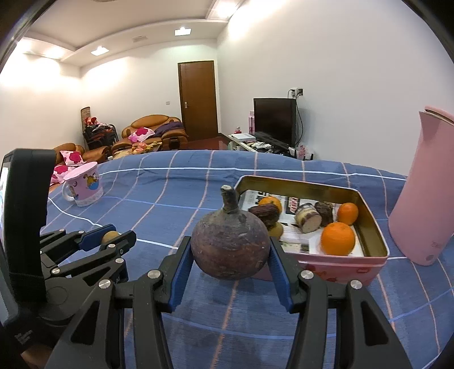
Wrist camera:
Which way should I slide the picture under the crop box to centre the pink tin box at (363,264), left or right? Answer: left
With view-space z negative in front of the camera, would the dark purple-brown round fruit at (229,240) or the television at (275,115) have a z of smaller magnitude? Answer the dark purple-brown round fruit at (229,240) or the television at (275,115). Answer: the dark purple-brown round fruit
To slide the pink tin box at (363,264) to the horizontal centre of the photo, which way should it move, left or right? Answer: left
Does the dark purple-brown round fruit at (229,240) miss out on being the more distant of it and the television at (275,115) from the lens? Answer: yes
